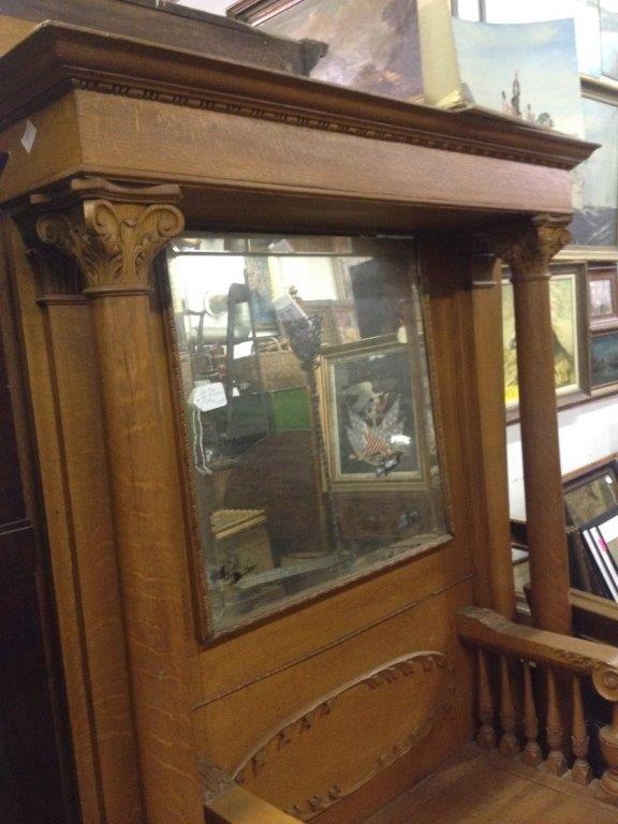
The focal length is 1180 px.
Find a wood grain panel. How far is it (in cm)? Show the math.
Pixel: (297, 156)
Opposite edges: (83, 130), (568, 194)
Size in the image = √((568 − 83)² + (194 − 130)²) = 489 px
True size ≈ 94.7 cm
Distance = focal length × true size ÷ size in the image = 1180 × 94.7 ÷ 489 = 228.5 cm
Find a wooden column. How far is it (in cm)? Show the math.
Pixel: (539, 416)
Opposite edges: (532, 220), (552, 629)
Size in the image = √((552 − 532)² + (629 − 220)²) = 409 px
True size ≈ 102.5 cm
Distance = focal length × true size ÷ size in the image = 1180 × 102.5 ÷ 409 = 295.7 cm
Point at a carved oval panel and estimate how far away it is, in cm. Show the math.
Pixel: (348, 735)
Opposite edges: (255, 793), (453, 668)
Size in the image = √((453 − 255)² + (793 − 668)²) = 234 px
True size ≈ 55.1 cm
Distance = focal length × true size ÷ size in the image = 1180 × 55.1 ÷ 234 = 277.9 cm
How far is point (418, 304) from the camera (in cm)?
291.5
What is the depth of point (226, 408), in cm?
251.9
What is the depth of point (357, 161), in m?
2.395
